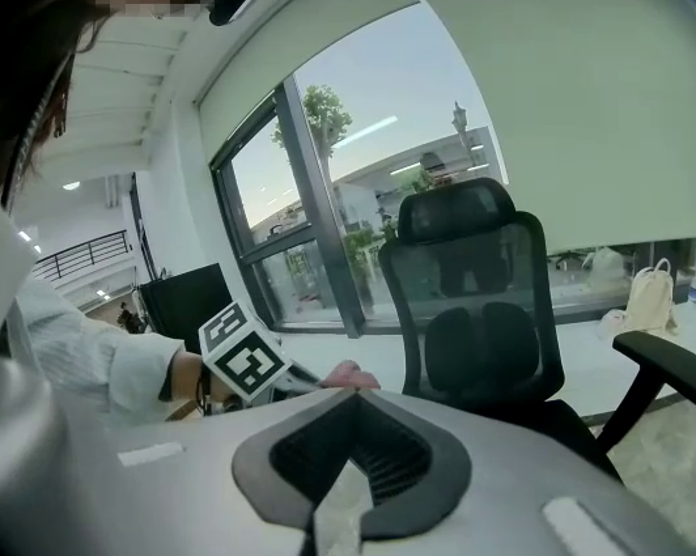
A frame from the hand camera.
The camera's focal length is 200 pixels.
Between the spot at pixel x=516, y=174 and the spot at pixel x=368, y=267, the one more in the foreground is the spot at pixel x=516, y=174.
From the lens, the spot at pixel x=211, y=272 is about 0.897 meters away.
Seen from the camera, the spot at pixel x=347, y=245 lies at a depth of 1.082 meters.
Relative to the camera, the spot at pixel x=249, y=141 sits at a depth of 1.179 meters.
